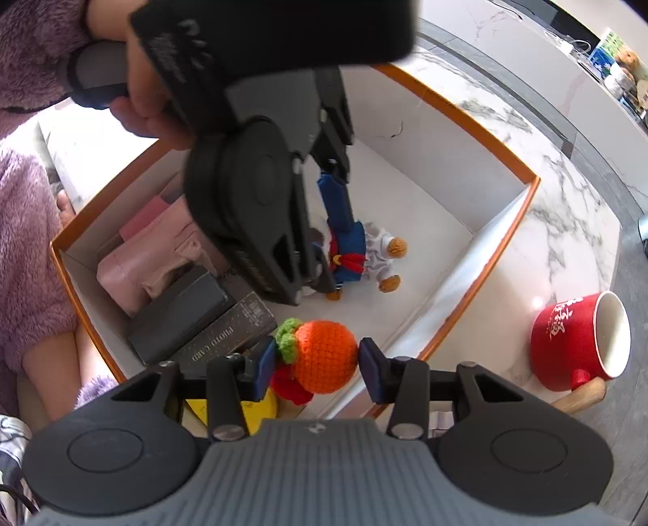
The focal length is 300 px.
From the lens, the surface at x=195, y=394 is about 83 millimeters away.
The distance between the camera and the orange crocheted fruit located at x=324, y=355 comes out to 117 millimeters.
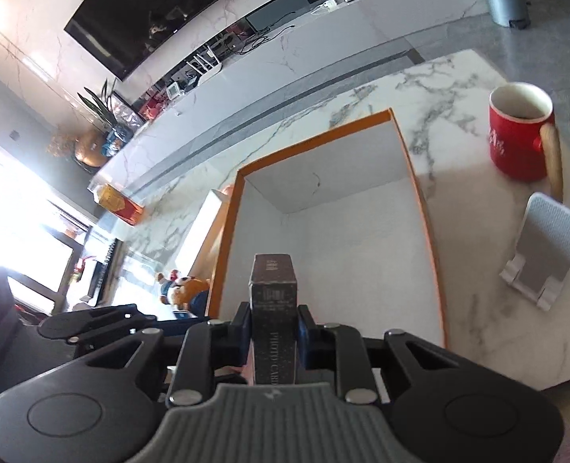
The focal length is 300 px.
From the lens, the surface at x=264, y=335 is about 115 millimeters away.
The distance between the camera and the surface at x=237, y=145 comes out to 649 millimeters.
